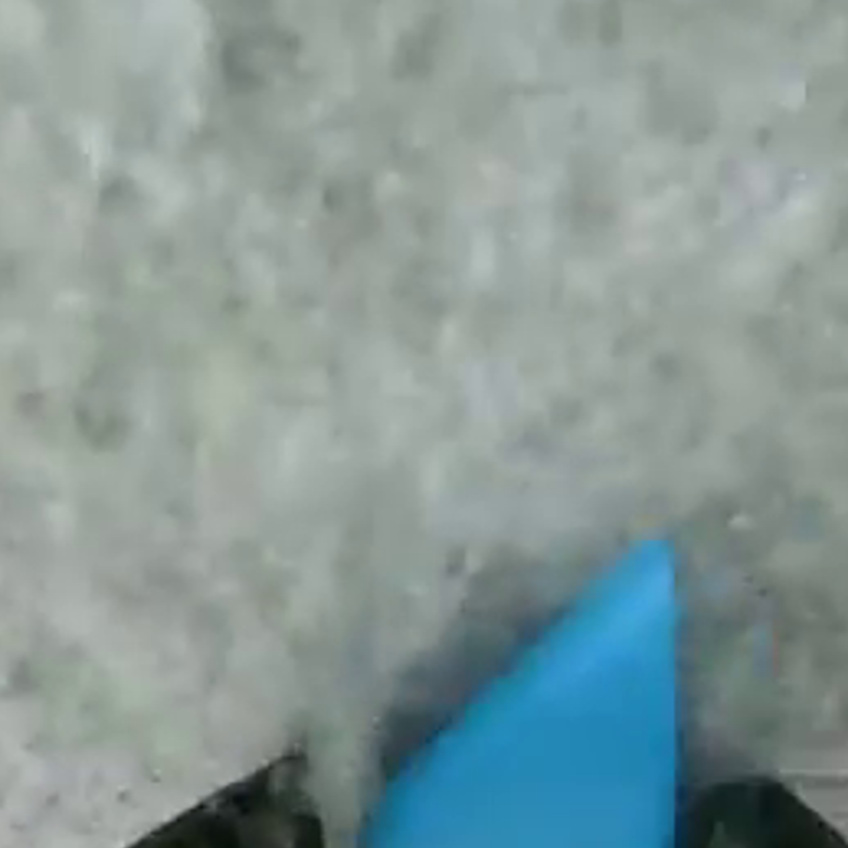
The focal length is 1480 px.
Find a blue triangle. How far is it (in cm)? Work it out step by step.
Pixel: (554, 787)
Endpoints: (378, 805), (676, 805)
Size in pixels = 676 - 378 = 298 px
Real size ~ 2.3 cm
Depth = focal length * real size / size in pixels = 1480 * 2.3 / 298 = 11.4 cm
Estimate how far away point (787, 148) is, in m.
0.098
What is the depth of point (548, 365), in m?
0.104
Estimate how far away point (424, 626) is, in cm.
11.3
